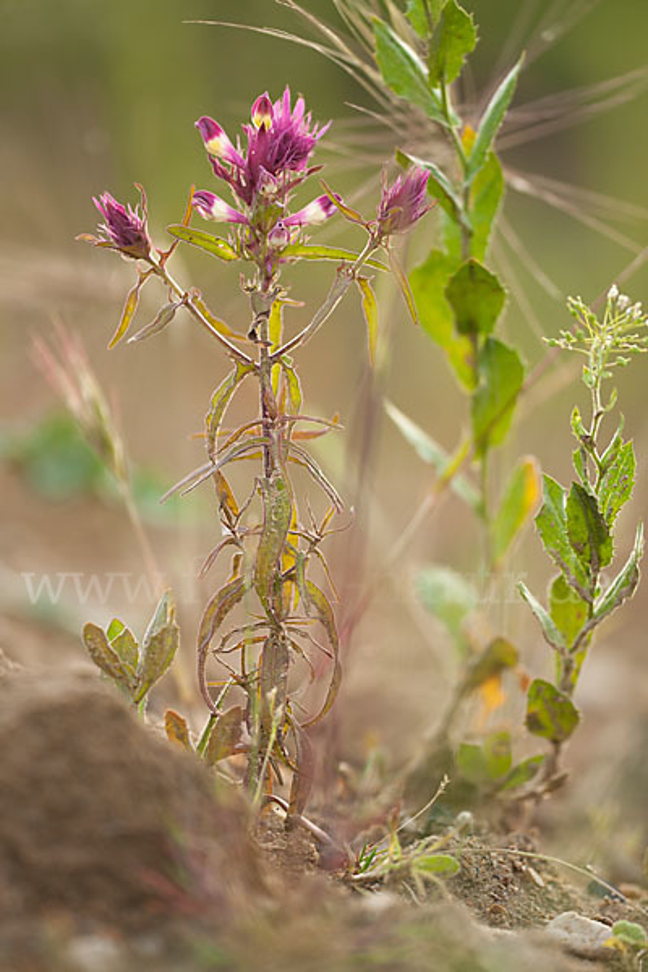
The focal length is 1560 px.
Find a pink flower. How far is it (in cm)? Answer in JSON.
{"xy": [122, 227], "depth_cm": 46.0}
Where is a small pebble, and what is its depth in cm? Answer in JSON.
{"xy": [580, 935], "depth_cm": 47.6}
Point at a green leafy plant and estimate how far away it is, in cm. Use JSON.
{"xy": [256, 439], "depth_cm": 48.1}
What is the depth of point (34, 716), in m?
0.401
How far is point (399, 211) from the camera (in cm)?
47.0
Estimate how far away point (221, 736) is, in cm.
49.1
